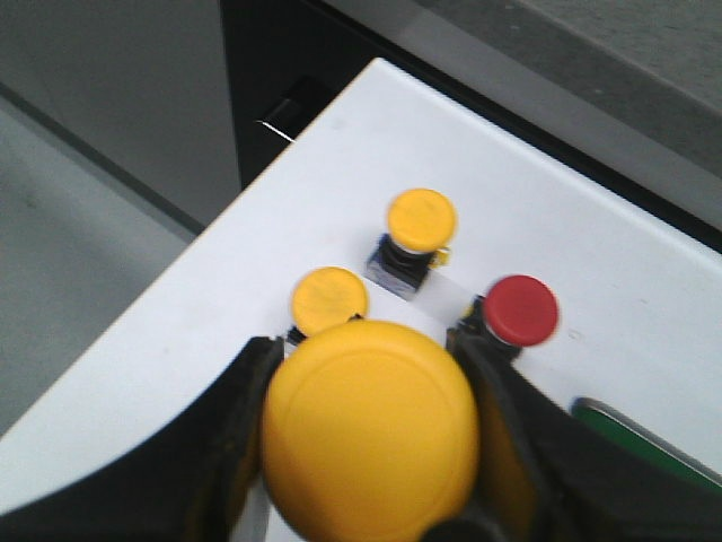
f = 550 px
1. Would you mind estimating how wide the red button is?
3.6 centimetres.
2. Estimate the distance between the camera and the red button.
27.1 centimetres.
